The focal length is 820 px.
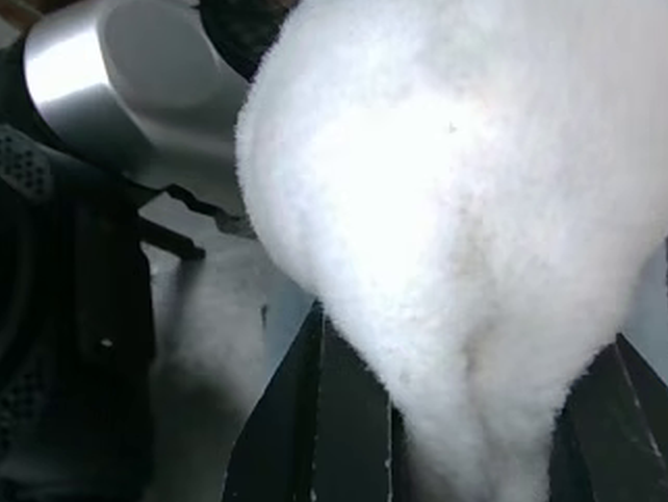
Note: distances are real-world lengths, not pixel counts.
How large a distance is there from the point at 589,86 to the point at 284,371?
0.113 feet

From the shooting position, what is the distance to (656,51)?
0.065 metres

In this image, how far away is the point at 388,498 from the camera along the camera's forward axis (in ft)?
0.196

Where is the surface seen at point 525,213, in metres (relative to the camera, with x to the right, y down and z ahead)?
(0.014, -0.003, 0.062)

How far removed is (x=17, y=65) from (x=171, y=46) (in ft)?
0.219

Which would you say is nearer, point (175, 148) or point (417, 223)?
point (417, 223)

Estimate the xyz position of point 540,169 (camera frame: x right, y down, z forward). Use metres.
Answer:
(0.015, -0.006, 0.061)

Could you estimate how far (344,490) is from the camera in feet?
0.200

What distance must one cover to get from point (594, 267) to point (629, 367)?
0.043 ft

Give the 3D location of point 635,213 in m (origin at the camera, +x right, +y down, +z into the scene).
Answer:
(0.023, -0.003, 0.063)

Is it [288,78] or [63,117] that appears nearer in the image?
[288,78]

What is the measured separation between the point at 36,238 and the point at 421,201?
0.816 feet

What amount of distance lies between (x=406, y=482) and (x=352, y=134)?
2.8 cm

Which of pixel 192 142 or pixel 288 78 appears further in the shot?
pixel 192 142

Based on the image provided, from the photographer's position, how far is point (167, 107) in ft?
1.179

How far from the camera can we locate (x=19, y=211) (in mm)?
284

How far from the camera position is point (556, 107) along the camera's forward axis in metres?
0.062

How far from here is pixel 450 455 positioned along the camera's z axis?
0.067 meters

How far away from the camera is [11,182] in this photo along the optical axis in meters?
0.294

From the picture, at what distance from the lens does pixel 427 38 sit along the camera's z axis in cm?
6.3
